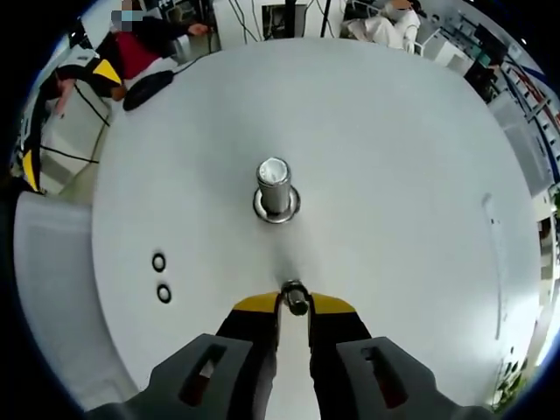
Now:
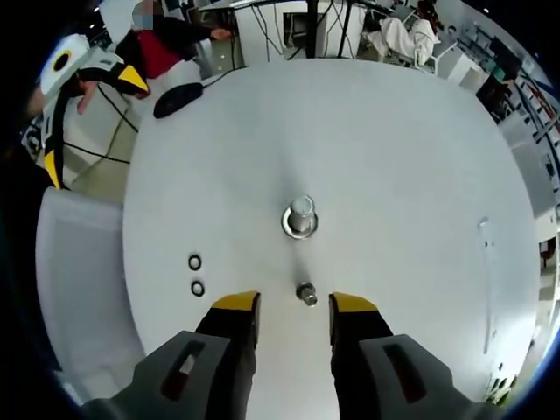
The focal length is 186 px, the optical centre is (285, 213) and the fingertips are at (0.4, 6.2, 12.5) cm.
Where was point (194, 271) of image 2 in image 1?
[159, 273]
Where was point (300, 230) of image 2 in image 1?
[278, 212]
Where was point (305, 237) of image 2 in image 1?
[286, 220]
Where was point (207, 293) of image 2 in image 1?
[174, 298]
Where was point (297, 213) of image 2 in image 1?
[268, 183]
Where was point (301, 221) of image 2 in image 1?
[278, 200]
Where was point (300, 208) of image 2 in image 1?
[270, 174]
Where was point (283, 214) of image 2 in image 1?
[255, 195]
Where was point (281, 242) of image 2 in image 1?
[257, 230]
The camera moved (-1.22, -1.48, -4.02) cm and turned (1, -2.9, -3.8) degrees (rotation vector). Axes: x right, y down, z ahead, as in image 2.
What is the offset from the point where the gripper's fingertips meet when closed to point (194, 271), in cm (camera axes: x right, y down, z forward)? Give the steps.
Match in image 1: (159, 273)
Lens distortion: too large to triangulate
Estimated depth ≈ 18.6 cm
Right of the camera ≈ -10.3 cm
Down from the camera ≈ 6.6 cm
Offset = (right, down, depth) - fingertips = (-10.3, 6.6, 18.6) - (0.4, 6.2, 12.5) = (-10.7, 0.4, 6.1) cm
Is that point where the fingertips would close? no
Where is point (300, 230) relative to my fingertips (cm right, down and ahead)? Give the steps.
Match in image 1: (278, 212)
Lens distortion: small
With the camera's turn undone = (278, 212) rotated by (-1, 2.9, 3.8) degrees = (287, 215)
Parallax in y = 215 - 230 = -15 px
Pixels from centre = 215 - 213 = 2 px
Depth = (focal length · move down - pixels from centre · move ahead) / parallax = (186 · (-1.48) - 2 · (-4.02)) / (-15) = (-275.28 - (-8.04)) / (-15) = -267.24 / (-15) = 17.8 cm
Right of the camera = (x - centre x) · depth / focal length = (300 - 285) · 17.8 / 186 = 1.4 cm
Down from the camera = (y - centre y) · depth / focal length = (230 - 213) · 17.8 / 186 = 1.6 cm
Offset = (right, down, depth) - fingertips = (1.4, 1.6, 17.8) - (0.4, 6.2, 12.5) = (1.0, -4.6, 5.3) cm
Is that point where the fingertips would close? no
